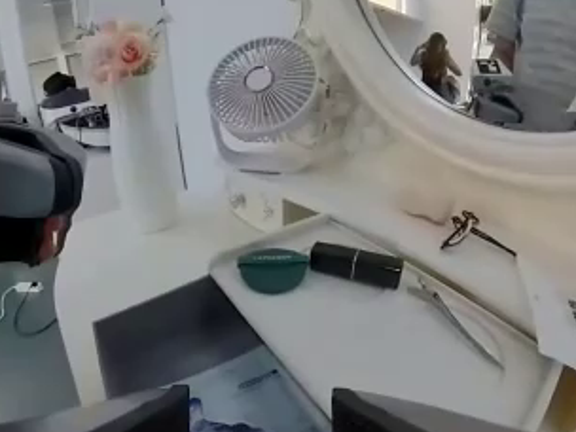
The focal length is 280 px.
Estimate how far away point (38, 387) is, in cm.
99.8
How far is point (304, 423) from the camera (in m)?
0.188
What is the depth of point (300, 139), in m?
0.374
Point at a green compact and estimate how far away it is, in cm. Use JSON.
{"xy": [268, 270], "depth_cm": 22.2}
